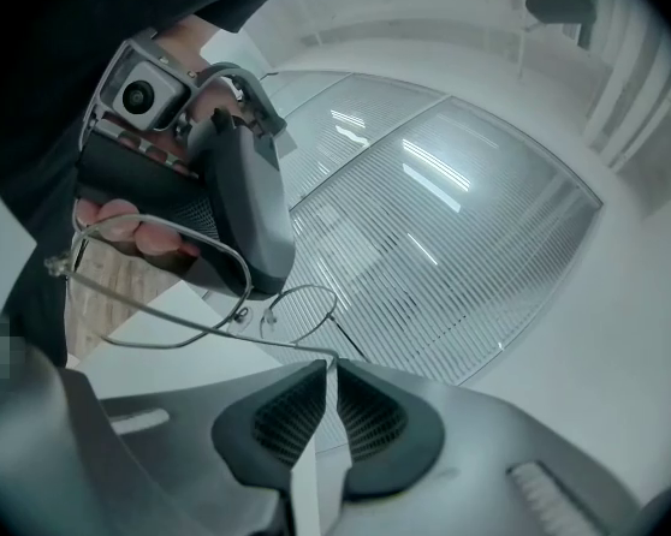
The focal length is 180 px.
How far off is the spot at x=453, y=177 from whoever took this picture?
0.749 metres.
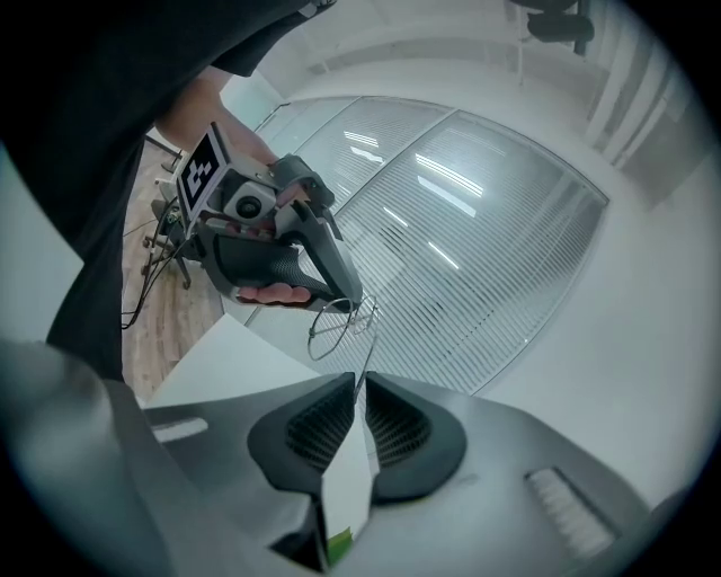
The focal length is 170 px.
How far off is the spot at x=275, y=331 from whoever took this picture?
1.096 metres.
